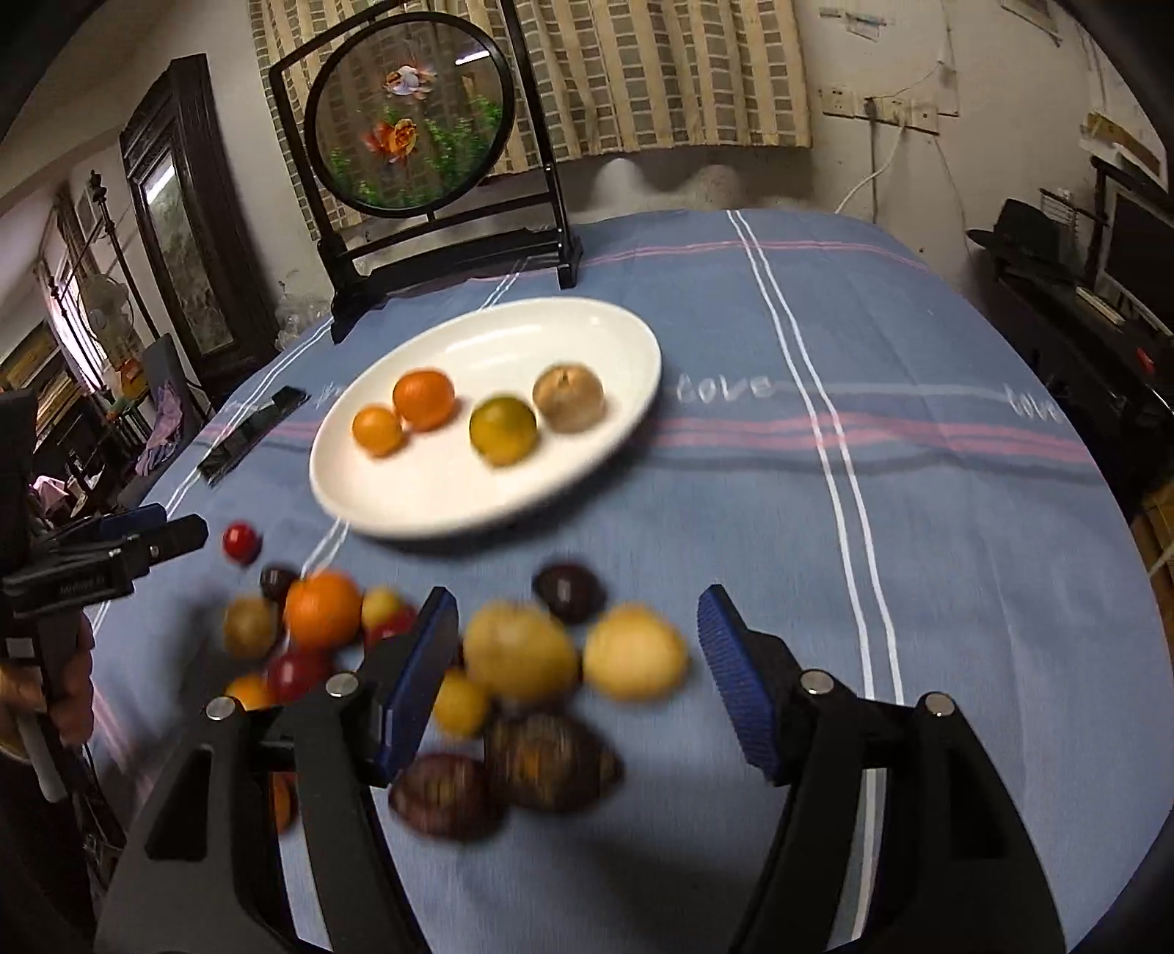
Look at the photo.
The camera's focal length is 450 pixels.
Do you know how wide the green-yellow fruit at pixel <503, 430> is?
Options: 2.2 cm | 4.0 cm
4.0 cm
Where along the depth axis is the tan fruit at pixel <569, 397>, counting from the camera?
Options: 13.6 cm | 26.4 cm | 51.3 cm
26.4 cm
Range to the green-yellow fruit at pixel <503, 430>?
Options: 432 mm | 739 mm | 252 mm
252 mm
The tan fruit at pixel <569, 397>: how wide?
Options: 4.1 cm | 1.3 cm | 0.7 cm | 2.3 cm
4.1 cm
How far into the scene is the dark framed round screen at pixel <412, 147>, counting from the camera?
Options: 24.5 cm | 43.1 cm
43.1 cm
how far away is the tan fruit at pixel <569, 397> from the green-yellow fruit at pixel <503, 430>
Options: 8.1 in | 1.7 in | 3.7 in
1.7 in
